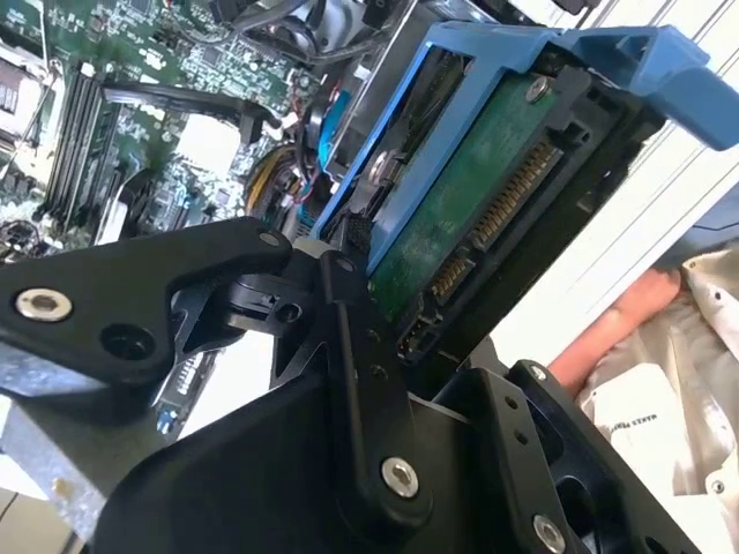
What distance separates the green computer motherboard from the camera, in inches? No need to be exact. Roughly 14 in
